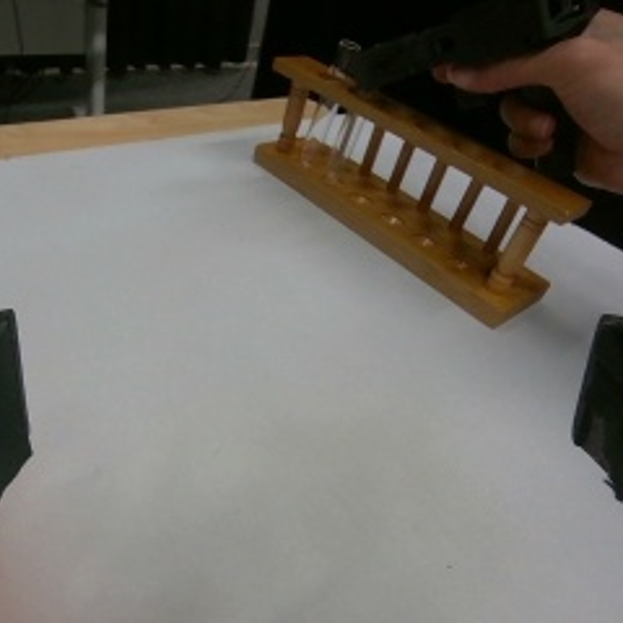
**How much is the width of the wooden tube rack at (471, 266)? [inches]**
about 3.5 in

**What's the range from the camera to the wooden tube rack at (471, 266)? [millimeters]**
about 382 mm

